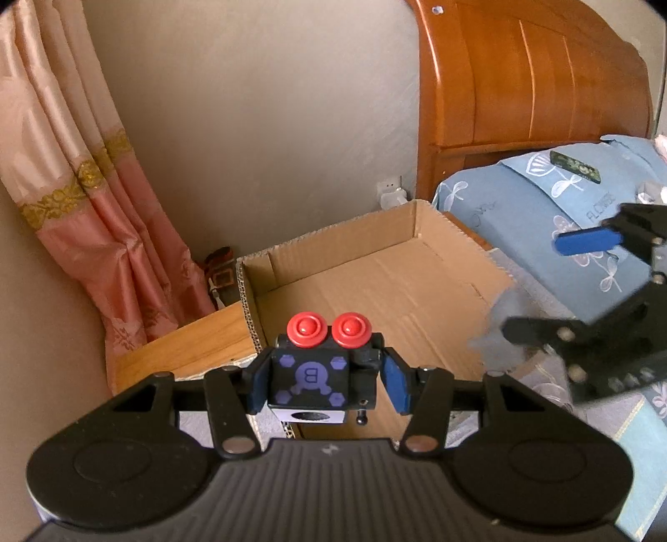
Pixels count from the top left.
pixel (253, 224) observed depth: 88.6 centimeters
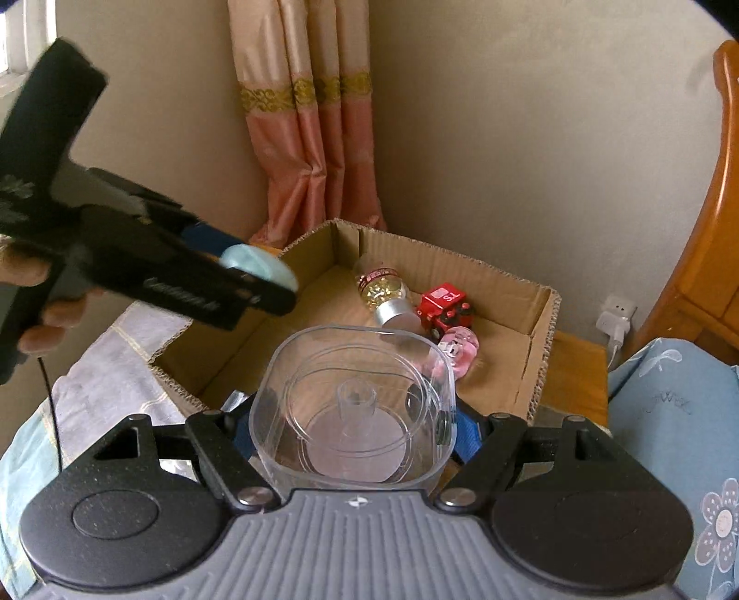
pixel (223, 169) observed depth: 61.9 centimeters
